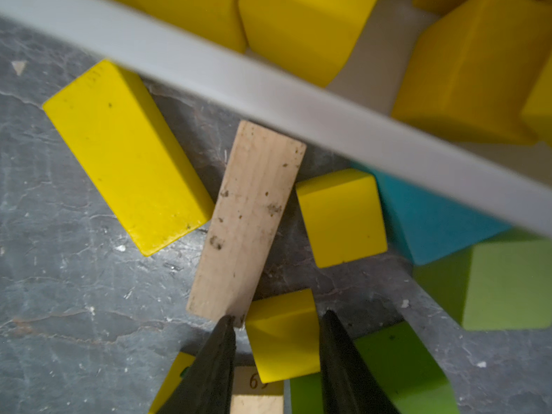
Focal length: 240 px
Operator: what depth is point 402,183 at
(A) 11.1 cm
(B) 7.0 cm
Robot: B
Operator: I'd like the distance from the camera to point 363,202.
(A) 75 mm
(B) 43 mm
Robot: A
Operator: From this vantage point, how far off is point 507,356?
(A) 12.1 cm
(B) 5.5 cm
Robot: A
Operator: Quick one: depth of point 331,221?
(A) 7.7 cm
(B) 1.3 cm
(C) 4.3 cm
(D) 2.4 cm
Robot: A
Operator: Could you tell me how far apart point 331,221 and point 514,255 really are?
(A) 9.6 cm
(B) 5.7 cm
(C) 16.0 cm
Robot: B
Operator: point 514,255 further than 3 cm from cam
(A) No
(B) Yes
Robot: B
